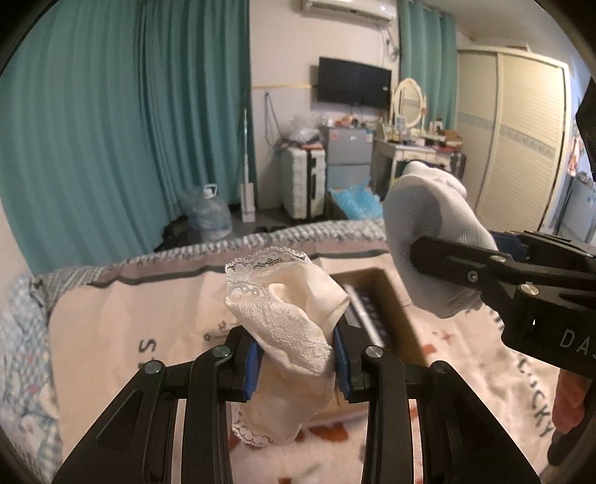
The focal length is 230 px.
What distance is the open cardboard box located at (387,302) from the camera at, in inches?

The depth at the open cardboard box located at (387,302) is 12.4 in.

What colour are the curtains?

Teal green

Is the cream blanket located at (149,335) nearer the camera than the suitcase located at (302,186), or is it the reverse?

Between the suitcase located at (302,186) and the cream blanket located at (149,335), the nearer to the camera turns out to be the cream blanket.

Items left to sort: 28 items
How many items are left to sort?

There are 28 items left to sort.

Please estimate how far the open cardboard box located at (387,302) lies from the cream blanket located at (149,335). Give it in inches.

A string stretched from the open cardboard box located at (387,302) to the cream blanket located at (149,335) would measure 16.5 in.

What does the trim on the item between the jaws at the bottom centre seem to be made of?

Lace

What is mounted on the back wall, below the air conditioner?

It is a flat-screen television.

